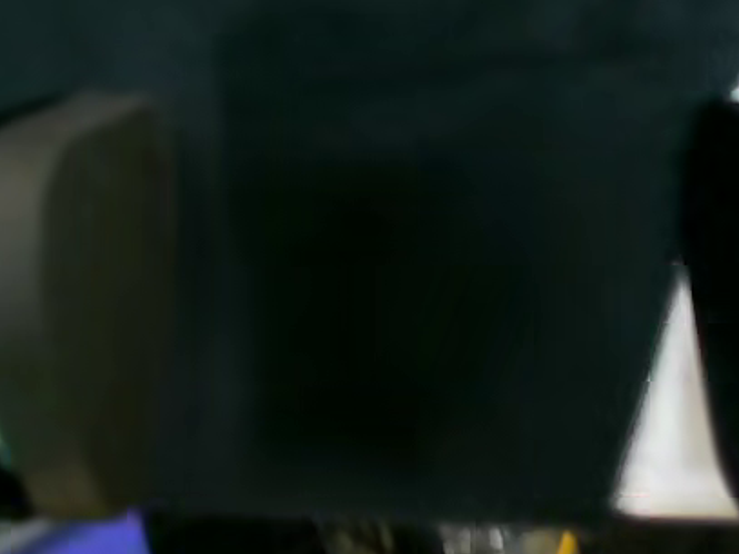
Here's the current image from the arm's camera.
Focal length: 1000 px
* **the surface at (x=88, y=48) z distance from camera:** 6.0 inches
* **the surface at (x=540, y=173) range from camera:** 5.7 inches
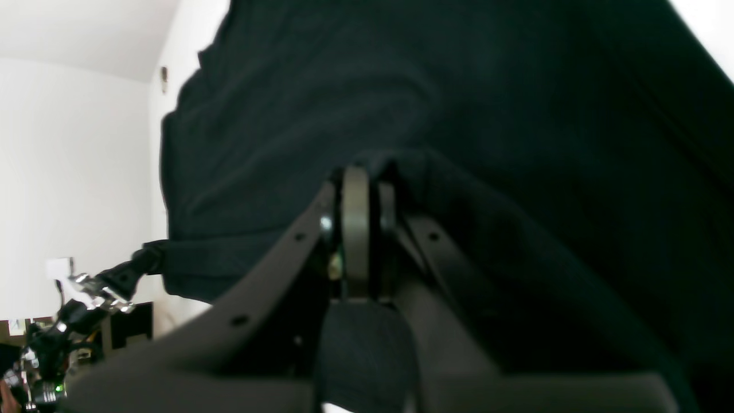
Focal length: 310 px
* **the surface at (x=86, y=250) z distance from camera:** 31.9 inches
* **the surface at (x=11, y=159) range from camera:** 28.7 inches
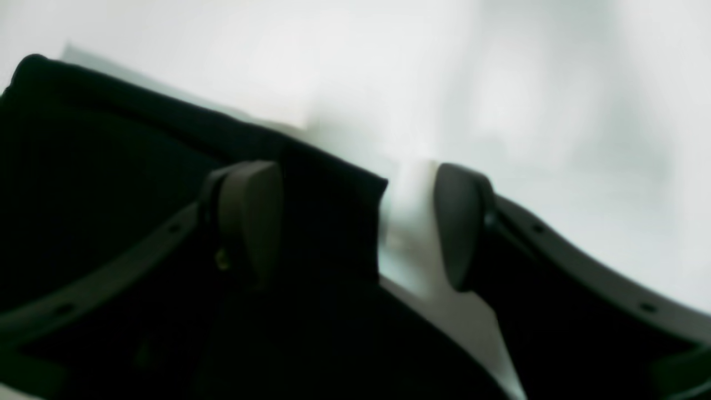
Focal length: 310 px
* **the surface at (x=678, y=174) z distance from camera:** 5.2 inches
* **the surface at (x=606, y=96) range from camera:** 5.3 inches
